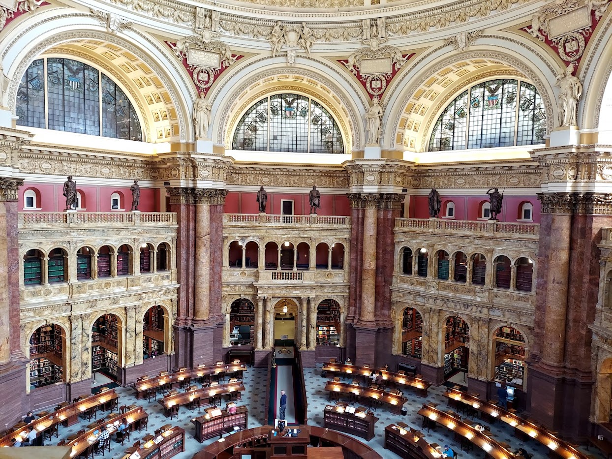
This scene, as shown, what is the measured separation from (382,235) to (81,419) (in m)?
20.4

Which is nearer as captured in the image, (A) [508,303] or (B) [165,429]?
(B) [165,429]

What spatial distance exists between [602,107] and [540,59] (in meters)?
4.14

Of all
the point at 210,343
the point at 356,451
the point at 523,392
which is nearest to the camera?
the point at 356,451

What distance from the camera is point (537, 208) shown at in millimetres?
25859

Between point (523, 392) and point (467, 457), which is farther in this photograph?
point (523, 392)

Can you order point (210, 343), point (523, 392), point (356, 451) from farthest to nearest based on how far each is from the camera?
1. point (210, 343)
2. point (523, 392)
3. point (356, 451)

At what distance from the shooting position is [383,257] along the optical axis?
96.4ft

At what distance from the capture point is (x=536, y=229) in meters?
23.3

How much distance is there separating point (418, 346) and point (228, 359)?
13.5 metres

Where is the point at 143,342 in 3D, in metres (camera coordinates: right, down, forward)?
(-10.55, 7.31, 27.95)

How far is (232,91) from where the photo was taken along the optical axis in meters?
28.2

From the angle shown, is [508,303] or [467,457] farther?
[508,303]

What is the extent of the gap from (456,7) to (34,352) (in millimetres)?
31617

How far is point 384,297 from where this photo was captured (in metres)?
29.5

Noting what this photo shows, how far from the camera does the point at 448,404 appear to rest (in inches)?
971

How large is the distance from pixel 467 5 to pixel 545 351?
64.0 ft

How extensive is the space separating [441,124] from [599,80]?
38.3 feet

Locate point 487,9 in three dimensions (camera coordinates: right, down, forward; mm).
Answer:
(10163, -12295, 24094)

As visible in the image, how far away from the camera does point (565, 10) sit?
21047 mm

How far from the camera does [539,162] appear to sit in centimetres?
2269

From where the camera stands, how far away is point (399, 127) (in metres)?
28.8

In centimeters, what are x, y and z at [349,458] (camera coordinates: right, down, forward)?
(192, 1020, 1922)
